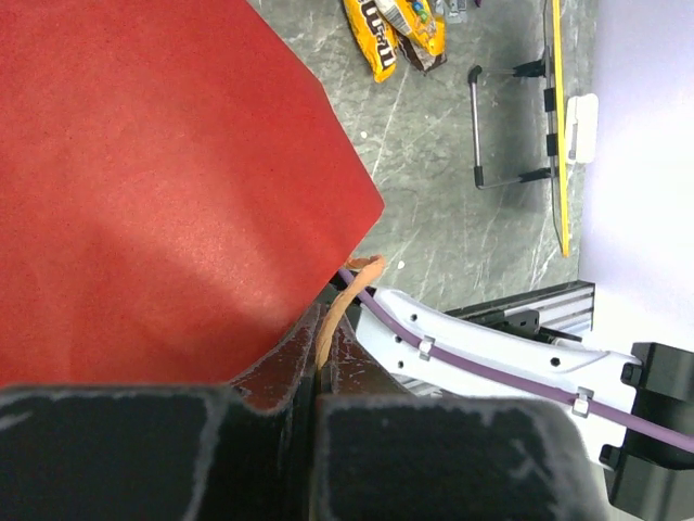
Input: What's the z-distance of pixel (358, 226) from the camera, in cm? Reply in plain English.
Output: The picture puts pixel (358, 226) at a depth of 17.2 centimeters.
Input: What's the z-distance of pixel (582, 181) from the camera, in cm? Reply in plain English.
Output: The picture puts pixel (582, 181) at a depth of 74.2 centimeters.
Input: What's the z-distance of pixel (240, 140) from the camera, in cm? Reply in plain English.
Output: The picture puts pixel (240, 140) at a depth of 15.2 centimeters.
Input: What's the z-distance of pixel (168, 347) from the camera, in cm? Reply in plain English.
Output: The picture puts pixel (168, 347) at a depth of 14.0 centimeters.
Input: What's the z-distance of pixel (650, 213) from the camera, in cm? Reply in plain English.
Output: The picture puts pixel (650, 213) at a depth of 70.9 centimeters.
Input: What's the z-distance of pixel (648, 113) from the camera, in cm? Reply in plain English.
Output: The picture puts pixel (648, 113) at a depth of 69.1 centimeters.
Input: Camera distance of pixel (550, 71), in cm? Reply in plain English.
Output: Pixel (550, 71) appears at a camera distance of 47.5 centimeters.
